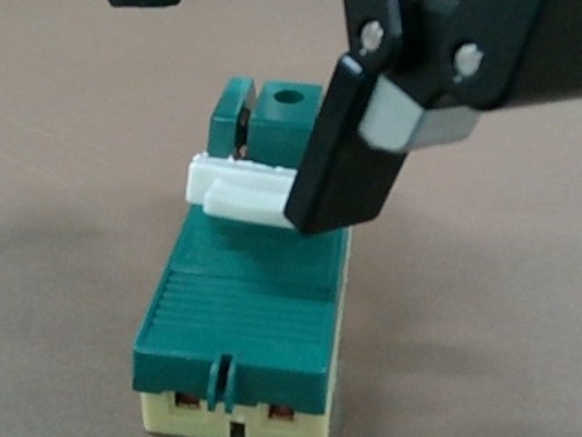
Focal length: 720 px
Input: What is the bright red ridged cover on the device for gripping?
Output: The ridged cover is green, not red.
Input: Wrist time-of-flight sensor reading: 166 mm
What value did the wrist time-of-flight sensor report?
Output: 166 mm
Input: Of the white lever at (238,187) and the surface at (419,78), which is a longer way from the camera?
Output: the white lever at (238,187)
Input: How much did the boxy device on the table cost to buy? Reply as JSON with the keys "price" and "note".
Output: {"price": null, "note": "The price can't be told from the photo."}
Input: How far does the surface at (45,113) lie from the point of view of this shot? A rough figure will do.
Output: 304 mm
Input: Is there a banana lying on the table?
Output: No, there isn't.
